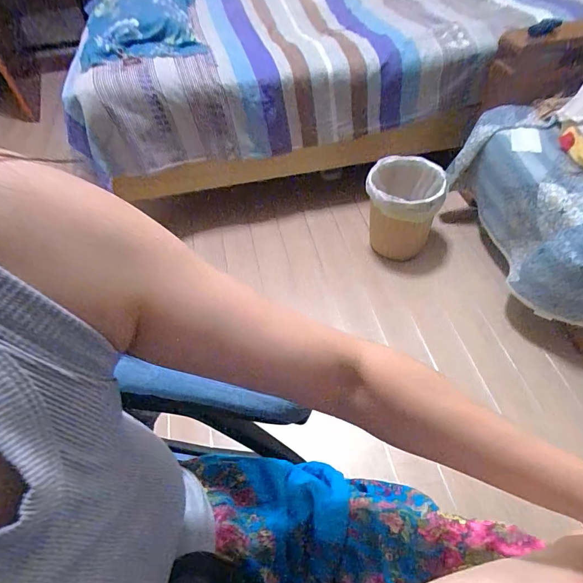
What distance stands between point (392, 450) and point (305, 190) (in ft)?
3.970

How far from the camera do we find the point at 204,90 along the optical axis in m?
1.414

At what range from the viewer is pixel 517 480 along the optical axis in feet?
0.884

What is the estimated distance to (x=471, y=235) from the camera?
154.3 centimetres

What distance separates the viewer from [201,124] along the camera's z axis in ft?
4.803

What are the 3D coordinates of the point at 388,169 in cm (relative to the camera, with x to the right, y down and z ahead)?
(36.2, -43.3, 147.2)

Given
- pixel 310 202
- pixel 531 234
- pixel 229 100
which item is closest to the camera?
pixel 531 234

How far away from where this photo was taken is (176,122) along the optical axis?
144.8 centimetres

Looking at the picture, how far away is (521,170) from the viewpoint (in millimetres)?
1277

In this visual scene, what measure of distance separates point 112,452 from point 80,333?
0.083 meters

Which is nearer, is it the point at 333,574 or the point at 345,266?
the point at 333,574

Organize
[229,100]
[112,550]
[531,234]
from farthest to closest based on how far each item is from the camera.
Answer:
[229,100], [531,234], [112,550]

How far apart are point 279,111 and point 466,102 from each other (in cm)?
77.4

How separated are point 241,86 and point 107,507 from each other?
1415 millimetres

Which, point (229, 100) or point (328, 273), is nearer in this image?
point (229, 100)

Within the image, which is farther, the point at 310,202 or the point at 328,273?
the point at 310,202

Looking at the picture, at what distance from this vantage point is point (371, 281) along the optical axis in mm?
1595

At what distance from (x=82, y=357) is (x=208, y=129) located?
1.424 m

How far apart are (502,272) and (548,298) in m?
0.282

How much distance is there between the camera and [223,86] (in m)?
1.386

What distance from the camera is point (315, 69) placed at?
5.064 feet

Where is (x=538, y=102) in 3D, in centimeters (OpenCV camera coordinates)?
(86.6, -64.6, 139.6)

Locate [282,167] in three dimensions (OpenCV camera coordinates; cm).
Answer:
(-2.6, -48.7, 167.3)
